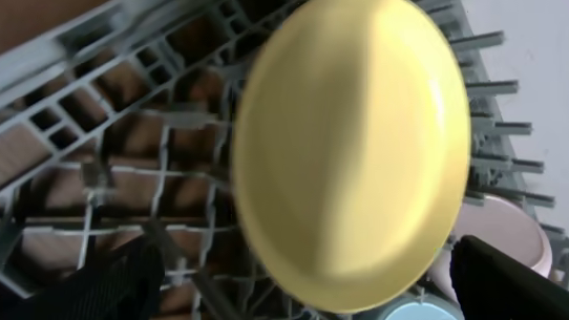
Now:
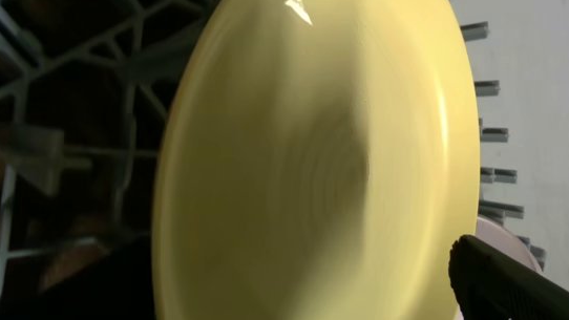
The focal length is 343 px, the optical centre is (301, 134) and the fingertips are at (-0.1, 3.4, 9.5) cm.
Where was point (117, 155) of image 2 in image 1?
[218, 124]
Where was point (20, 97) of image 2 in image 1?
[171, 89]
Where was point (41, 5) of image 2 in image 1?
[183, 37]
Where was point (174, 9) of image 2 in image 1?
[254, 34]
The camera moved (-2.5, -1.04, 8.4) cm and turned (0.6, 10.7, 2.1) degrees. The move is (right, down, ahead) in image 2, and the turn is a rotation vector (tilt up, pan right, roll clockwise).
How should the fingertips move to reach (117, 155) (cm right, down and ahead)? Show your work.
Same point in image 1: (218, 124)
Lens distortion: small
Corrected for the turn = (218, 124) rotated by (-0.6, -10.7, -2.1) degrees = (146, 132)
Parallax in x = 146 - 117 = 29 px
Pixels from centre = 146 - 301 = -155 px
Depth = (focal length * move right - pixels from centre * move ahead) / parallax = (343 * (-2.5) - (-155) * 8.4) / 29 = (-857.5 - (-1302)) / 29 = 444.5 / 29 = 15.3 cm
Right of the camera ≈ -8.4 cm
Down from the camera ≈ 0.9 cm
From the fingertips = (right, down, depth) - fingertips = (-8.4, 0.9, 15.3) - (-0.1, 3.4, 9.5) = (-8.3, -2.5, 5.8) cm
Between the fingers? no
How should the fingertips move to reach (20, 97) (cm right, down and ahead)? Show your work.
Same point in image 1: (171, 89)
Lens distortion: small
Corrected for the turn = (171, 89) rotated by (-0.6, -10.7, -2.1) degrees = (90, 95)
Parallax in x = 90 - 20 = 70 px
Pixels from centre = 90 - 301 = -211 px
Depth = (focal length * move right - pixels from centre * move ahead) / parallax = (343 * (-2.5) - (-211) * 8.4) / 70 = (-857.5 - (-1772.4)) / 70 = 914.9 / 70 = 13.1 cm
Right of the camera ≈ -10.9 cm
Down from the camera ≈ -1.5 cm
From the fingertips = (right, down, depth) - fingertips = (-10.9, -1.5, 13.1) - (-0.1, 3.4, 9.5) = (-10.8, -4.9, 3.6) cm
Between the fingers? no
